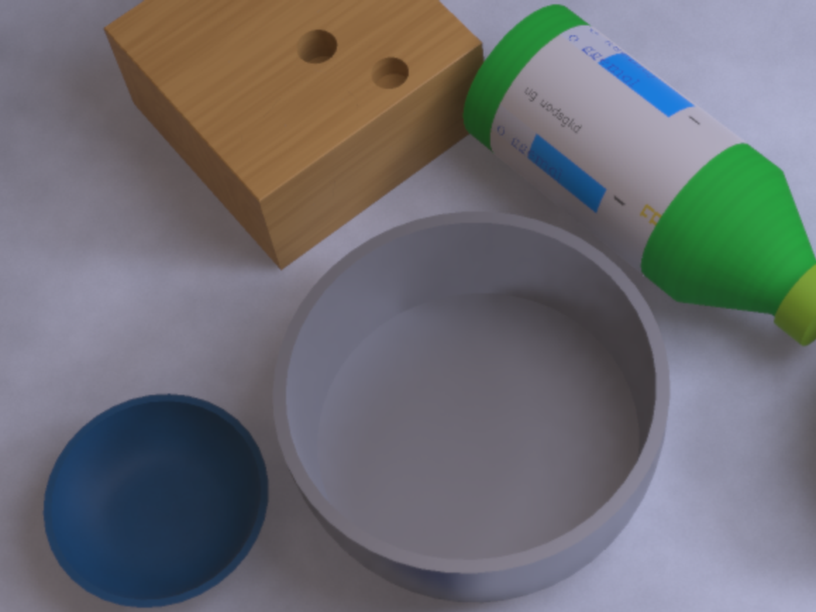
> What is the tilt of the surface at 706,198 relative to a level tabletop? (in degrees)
15°
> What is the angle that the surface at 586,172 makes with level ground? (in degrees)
52°
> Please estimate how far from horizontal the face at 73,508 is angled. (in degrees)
50°
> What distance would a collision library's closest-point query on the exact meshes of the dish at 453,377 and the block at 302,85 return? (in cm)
4 cm
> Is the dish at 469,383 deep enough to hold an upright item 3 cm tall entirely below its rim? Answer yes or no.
Yes
